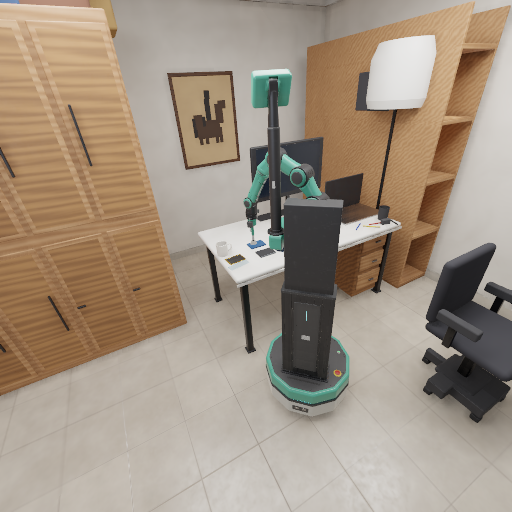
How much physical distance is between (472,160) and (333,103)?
54.25 inches

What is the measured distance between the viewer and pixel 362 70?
2.37 metres

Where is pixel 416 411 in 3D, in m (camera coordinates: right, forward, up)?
(1.016, 1.697, -0.985)

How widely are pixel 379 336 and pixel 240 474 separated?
1.44m

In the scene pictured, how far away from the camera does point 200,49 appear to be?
2.66 m

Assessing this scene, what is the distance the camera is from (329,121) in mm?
2885

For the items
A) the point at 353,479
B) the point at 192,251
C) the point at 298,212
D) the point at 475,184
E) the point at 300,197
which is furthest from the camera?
the point at 300,197

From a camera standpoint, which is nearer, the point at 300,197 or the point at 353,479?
the point at 353,479

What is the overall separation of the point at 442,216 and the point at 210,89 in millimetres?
2648

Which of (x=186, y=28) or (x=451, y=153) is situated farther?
(x=186, y=28)

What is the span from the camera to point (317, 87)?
9.506 feet

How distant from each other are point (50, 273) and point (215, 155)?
2.09 m

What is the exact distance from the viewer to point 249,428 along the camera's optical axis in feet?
5.48

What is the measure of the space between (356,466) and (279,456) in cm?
42.2

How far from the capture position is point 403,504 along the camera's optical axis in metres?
1.32

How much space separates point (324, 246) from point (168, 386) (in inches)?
61.49

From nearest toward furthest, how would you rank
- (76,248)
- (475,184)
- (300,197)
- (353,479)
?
(353,479) < (76,248) < (475,184) < (300,197)

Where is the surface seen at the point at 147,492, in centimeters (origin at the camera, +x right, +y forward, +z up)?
(-57.8, 142.8, -126.0)

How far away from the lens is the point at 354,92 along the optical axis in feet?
8.23

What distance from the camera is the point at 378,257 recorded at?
2468mm

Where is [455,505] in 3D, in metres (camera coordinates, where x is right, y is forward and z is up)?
(0.975, 1.311, -1.220)

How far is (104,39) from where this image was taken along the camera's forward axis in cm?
139.5

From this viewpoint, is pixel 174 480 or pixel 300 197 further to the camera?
pixel 300 197
